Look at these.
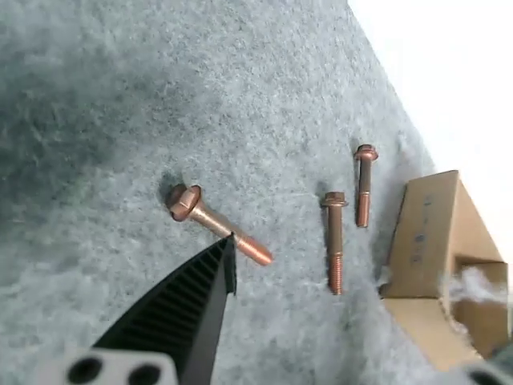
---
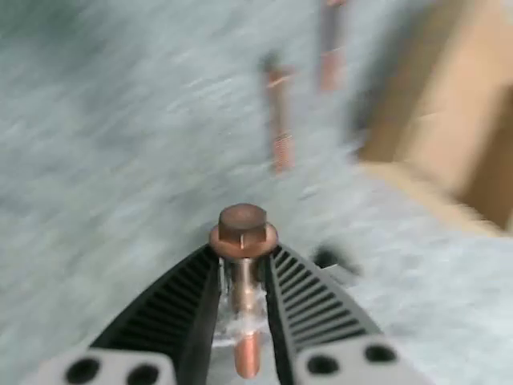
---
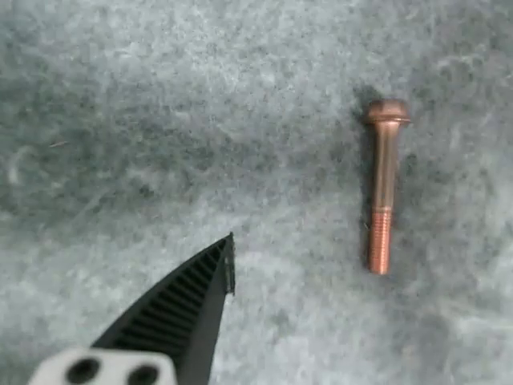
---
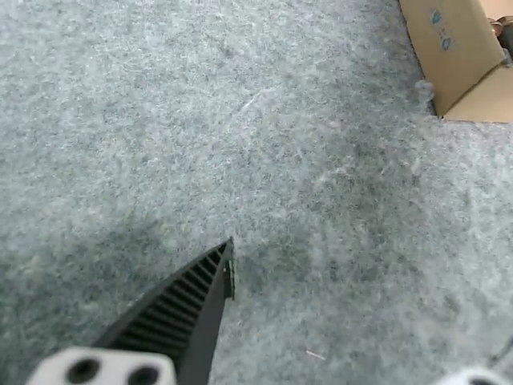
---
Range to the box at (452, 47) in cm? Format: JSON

{"estimate_cm": 21.8}

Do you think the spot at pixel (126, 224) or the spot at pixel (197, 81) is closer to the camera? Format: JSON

{"estimate": "spot at pixel (126, 224)"}

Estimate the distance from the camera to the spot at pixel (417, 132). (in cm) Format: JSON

{"estimate_cm": 22.1}

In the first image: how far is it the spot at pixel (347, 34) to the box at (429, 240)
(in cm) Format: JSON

{"estimate_cm": 22.5}

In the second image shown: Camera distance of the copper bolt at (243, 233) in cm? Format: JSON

{"estimate_cm": 10.7}

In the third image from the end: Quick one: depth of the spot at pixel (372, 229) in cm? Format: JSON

{"estimate_cm": 29.9}

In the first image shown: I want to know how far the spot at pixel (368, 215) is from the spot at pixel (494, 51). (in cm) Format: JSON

{"estimate_cm": 22.5}

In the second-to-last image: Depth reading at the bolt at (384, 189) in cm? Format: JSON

{"estimate_cm": 15.5}

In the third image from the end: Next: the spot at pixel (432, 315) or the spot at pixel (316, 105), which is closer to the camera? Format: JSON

{"estimate": "spot at pixel (316, 105)"}

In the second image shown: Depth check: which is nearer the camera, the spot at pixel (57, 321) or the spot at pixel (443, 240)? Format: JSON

{"estimate": "spot at pixel (57, 321)"}

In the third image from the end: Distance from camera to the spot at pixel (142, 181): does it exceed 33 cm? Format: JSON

{"estimate": false}

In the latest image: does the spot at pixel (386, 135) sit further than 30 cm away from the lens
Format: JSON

{"estimate": false}

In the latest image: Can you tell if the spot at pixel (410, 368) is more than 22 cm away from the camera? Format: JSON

{"estimate": false}

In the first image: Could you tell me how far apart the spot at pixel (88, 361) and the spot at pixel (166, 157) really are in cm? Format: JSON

{"estimate_cm": 12.6}

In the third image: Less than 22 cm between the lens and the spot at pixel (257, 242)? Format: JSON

{"estimate": true}

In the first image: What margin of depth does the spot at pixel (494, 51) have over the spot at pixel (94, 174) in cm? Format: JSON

{"estimate_cm": 21.2}

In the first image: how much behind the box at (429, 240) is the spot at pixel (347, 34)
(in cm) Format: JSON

{"estimate_cm": 6.8}

